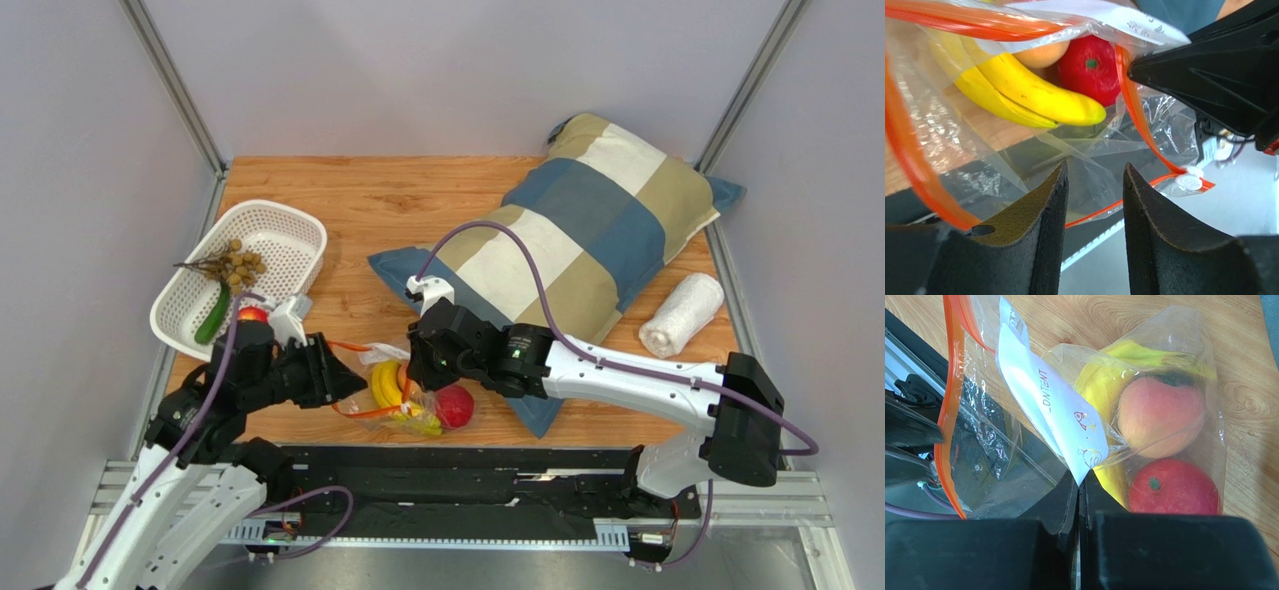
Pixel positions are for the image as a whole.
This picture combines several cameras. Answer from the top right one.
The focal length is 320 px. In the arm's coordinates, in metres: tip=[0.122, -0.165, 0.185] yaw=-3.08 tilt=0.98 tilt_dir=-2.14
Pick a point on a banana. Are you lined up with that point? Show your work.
Banana: at (1020, 93)
Going straight down, the gripper lands at: (961, 123)
Error right in the image ≈ 0.022 m
Error up in the image ≈ 0.029 m
Image right, in the arm's axes = (cos(yaw), sin(yaw)) = (cos(-3.08), sin(-3.08)) = (-0.998, -0.062)
Image up, in the arm's axes = (-sin(yaw), cos(yaw)) = (0.062, -0.998)
Move = error right × image right + error up × image up = 0.022 × (-0.998, -0.062) + 0.029 × (0.062, -0.998) = (-0.020, -0.030) m
Target = tip + move = (0.122, -0.165) + (-0.020, -0.030) = (0.102, -0.195) m
Length of the move = √((-0.020)² + (-0.030)²) = 0.036 m
Lined up (within 0.02 m)? 0.036 ≥ 0.02, so no
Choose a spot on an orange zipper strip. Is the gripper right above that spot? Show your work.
Orange zipper strip: at (923, 12)
Going straight down, the gripper lands at: (961, 123)
Error right in the image ≈ -0.061 m
Error up in the image ≈ 0.065 m
Image right, in the arm's axes = (cos(yaw), sin(yaw)) = (cos(-3.08), sin(-3.08)) = (-0.998, -0.062)
Image up, in the arm's axes = (-sin(yaw), cos(yaw)) = (0.062, -0.998)
Move = error right × image right + error up × image up = -0.061 × (-0.998, -0.062) + 0.065 × (0.062, -0.998) = (0.065, -0.061) m
Target = tip + move = (0.122, -0.165) + (0.065, -0.061) = (0.187, -0.226) m
Length of the move = √(0.065² + (-0.061)²) = 0.089 m
Lined up (within 0.02 m)? 0.089 ≥ 0.02, so no
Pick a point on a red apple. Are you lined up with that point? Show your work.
Red apple: at (1092, 71)
Going straight down, the gripper lands at: (961, 123)
Error right in the image ≈ 0.097 m
Error up in the image ≈ 0.047 m
Image right, in the arm's axes = (cos(yaw), sin(yaw)) = (cos(-3.08), sin(-3.08)) = (-0.998, -0.062)
Image up, in the arm's axes = (-sin(yaw), cos(yaw)) = (0.062, -0.998)
Move = error right × image right + error up × image up = 0.097 × (-0.998, -0.062) + 0.047 × (0.062, -0.998) = (-0.094, -0.053) m
Target = tip + move = (0.122, -0.165) + (-0.094, -0.053) = (0.028, -0.218) m
Length of the move = √((-0.094)² + (-0.053)²) = 0.108 m
Lined up (within 0.02 m)? 0.108 ≥ 0.02, so no
